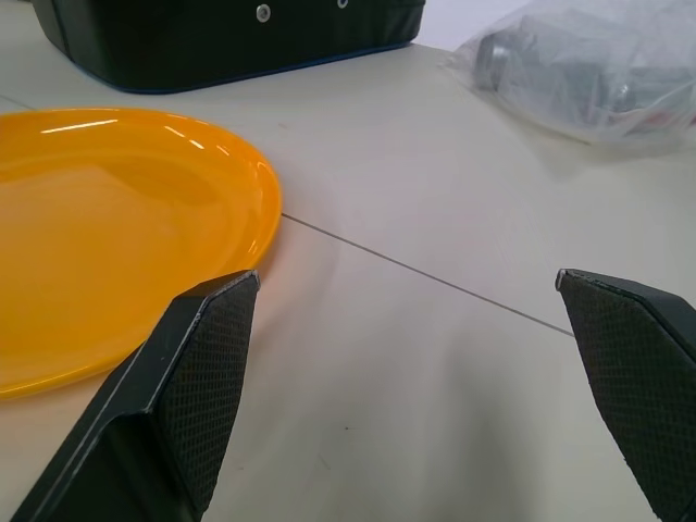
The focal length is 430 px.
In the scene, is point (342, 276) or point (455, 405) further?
point (342, 276)

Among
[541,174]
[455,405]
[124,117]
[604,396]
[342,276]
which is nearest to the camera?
[604,396]

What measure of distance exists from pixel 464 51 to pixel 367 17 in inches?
4.55

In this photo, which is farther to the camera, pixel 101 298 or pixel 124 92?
pixel 124 92

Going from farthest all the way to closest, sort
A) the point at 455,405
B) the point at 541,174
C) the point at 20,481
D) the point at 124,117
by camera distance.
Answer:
the point at 541,174 > the point at 124,117 > the point at 455,405 > the point at 20,481

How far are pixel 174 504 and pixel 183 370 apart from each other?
20mm

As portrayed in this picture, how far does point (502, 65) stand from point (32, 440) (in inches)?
17.63

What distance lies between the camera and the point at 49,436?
12.1cm

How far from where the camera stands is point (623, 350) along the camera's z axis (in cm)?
7.8

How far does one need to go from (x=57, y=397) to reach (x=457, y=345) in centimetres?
14.1

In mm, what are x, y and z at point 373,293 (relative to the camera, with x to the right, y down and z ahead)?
(14, 15, 194)

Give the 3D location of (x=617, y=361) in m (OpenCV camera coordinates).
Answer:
(0.052, 0.019, 0.080)

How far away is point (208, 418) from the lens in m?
0.071

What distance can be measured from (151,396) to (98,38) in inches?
13.17

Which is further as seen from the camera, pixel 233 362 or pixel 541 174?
pixel 541 174

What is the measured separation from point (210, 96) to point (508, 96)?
27.3 cm

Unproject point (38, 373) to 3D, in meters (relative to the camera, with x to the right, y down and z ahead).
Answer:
(-0.090, 0.033, 0.126)

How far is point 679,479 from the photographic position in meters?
0.065

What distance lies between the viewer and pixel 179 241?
0.645ft

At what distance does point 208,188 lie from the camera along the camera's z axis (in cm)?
23.1

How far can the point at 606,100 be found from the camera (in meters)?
0.335

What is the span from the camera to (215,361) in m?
0.075

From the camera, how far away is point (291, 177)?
0.270 m
